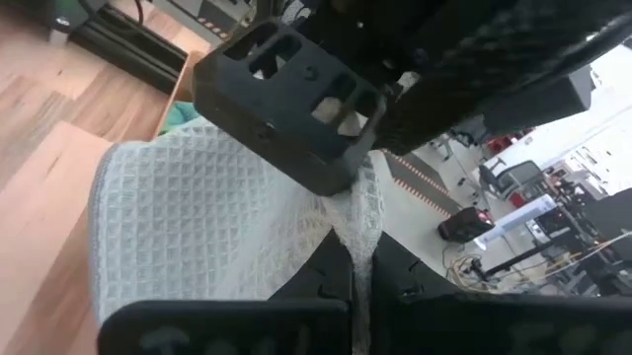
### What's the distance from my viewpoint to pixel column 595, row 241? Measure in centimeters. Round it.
233cm.

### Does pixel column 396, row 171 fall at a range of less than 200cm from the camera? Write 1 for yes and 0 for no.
0

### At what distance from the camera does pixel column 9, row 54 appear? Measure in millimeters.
259mm.

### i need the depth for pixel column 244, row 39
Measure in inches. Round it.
4in.

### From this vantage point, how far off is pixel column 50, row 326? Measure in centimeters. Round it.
18cm.

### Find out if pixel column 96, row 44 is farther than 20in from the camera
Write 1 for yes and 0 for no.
0

